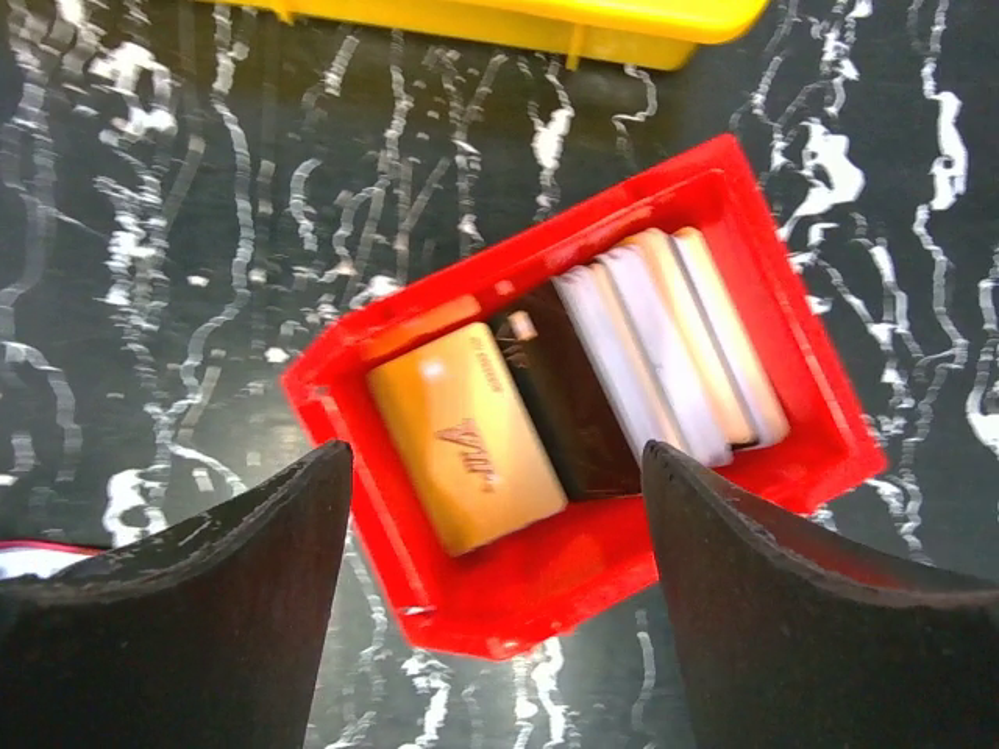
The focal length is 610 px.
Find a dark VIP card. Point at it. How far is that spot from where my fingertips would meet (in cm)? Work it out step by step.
Where the fingertips would meet: at (498, 461), depth ≈ 14.9 cm
Dark VIP card: at (584, 440), depth ≈ 24.2 cm
Forward = object depth - fingertip depth = 24.2 - 14.9 = 9.3 cm
Right of the fingertips ≈ 3.3 cm
Down from the fingertips ≈ 0.4 cm
Total distance = sqrt(forward^2 + right^2 + down^2) = sqrt(9.3^2 + 3.3^2 + 0.4^2) = 9.9 cm
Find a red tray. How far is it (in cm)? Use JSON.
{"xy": [494, 601], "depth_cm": 22.1}
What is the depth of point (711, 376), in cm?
22.6
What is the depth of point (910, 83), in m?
0.270
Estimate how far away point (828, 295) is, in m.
0.271
